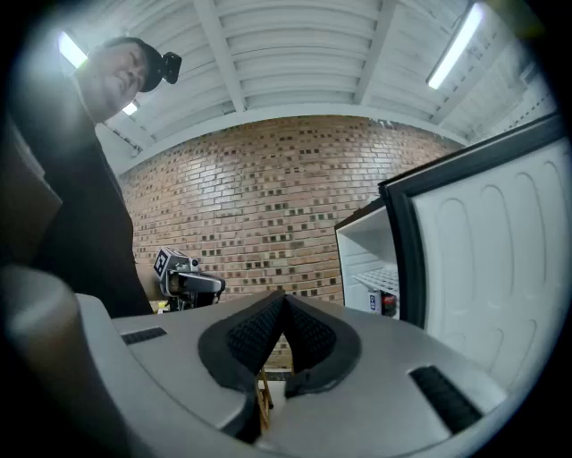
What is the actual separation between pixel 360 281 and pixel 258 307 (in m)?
0.573

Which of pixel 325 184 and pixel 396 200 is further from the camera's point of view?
pixel 325 184

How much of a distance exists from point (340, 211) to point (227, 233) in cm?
90.7

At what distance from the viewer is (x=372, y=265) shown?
0.513 meters

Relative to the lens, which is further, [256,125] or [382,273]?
[256,125]

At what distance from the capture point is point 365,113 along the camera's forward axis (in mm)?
1157

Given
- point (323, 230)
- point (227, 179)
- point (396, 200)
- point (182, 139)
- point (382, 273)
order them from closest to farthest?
point (396, 200) → point (382, 273) → point (323, 230) → point (227, 179) → point (182, 139)

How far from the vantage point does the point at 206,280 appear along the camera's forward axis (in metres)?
0.230

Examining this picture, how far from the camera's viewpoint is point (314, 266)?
94.7 cm

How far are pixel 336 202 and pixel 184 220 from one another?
4.341 ft

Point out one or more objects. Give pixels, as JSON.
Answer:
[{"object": "door", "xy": [492, 259]}]

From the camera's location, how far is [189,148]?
47.29 inches

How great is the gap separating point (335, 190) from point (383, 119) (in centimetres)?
124.1

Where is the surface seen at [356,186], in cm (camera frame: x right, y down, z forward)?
(59.3, -32.5, 103.3)

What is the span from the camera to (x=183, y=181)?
1129 mm

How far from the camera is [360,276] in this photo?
1.622ft

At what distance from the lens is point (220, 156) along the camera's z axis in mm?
1144

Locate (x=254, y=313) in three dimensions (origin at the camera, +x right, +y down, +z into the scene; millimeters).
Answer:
(-17, 47, 64)
